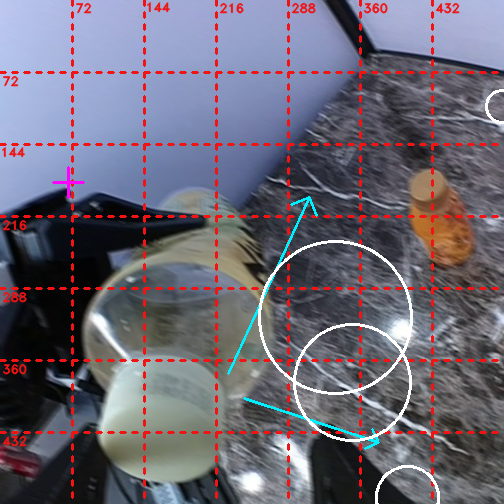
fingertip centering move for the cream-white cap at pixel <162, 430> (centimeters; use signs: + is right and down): (-1.1, -1.9)
